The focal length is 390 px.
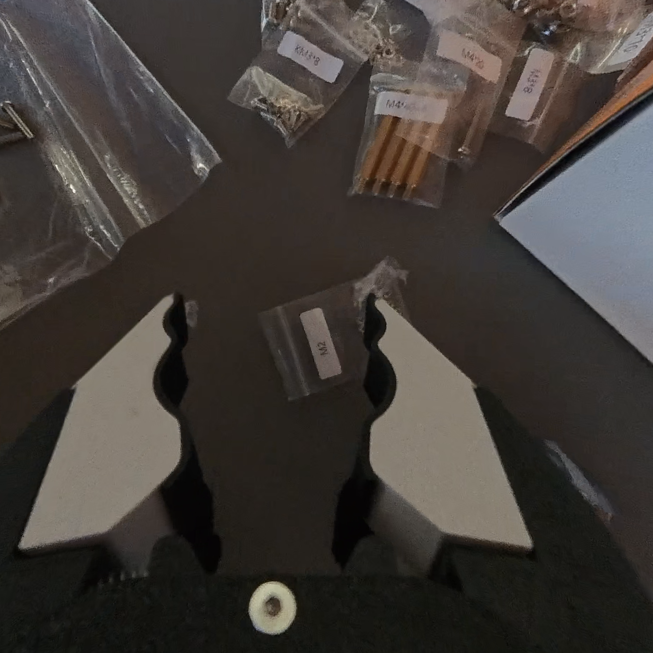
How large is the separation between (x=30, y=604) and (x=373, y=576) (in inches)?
1.88

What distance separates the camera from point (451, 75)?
174mm

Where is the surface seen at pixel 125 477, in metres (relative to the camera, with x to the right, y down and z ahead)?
(-0.037, 0.027, 0.066)

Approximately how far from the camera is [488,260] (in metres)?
0.176

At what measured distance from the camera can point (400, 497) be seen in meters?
0.068

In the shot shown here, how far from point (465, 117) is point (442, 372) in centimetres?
12.8

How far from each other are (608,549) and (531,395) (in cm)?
11.5

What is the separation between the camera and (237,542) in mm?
163

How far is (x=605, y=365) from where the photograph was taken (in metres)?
0.173

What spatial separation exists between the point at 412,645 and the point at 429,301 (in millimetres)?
140

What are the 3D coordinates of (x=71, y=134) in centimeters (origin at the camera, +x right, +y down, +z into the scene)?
(-12.3, -9.2, 17.6)

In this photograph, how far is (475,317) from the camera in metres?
0.174

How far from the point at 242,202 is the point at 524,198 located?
0.370 feet

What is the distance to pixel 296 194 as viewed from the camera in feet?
0.579

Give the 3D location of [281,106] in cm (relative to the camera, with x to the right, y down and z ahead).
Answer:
(-2.1, -9.9, 17.7)

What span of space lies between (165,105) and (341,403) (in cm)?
15.9

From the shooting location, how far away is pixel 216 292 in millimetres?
172

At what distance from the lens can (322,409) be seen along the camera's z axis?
0.169m
